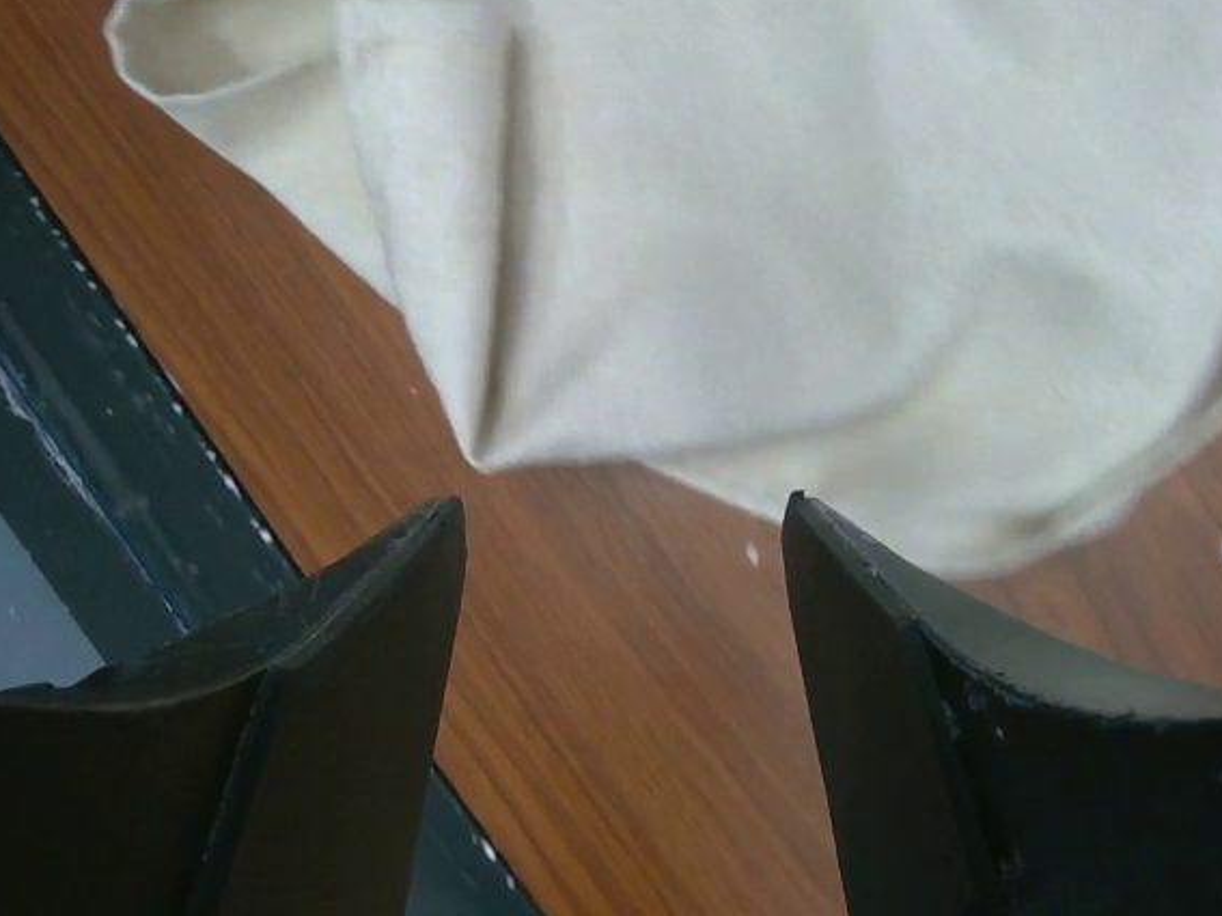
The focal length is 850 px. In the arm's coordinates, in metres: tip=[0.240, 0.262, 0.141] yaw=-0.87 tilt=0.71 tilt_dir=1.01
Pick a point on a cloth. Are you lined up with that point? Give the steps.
Cloth: at (873, 195)
Spot straight below the gripper: (723, 390)
Error right in the picture: about 0.042 m
Error up in the picture: about 0.060 m
Picture right, in the arm's axes = (cos(yaw), sin(yaw)) = (cos(-0.87), sin(-0.87)) = (0.645, -0.764)
Picture up, in the arm's axes = (-sin(yaw), cos(yaw)) = (0.764, 0.645)
Move = error right * picture right + error up * picture up = 0.042 * (0.645, -0.764) + 0.060 * (0.764, 0.645) = (0.073, 0.007) m
New position = tip + move = (0.240, 0.262) + (0.073, 0.007) = (0.313, 0.269) m
Length of the move = sqrt(0.073^2 + 0.007^2) = 0.073 m
Lined up (within 0.02 m)? 0.073 >= 0.02, so no
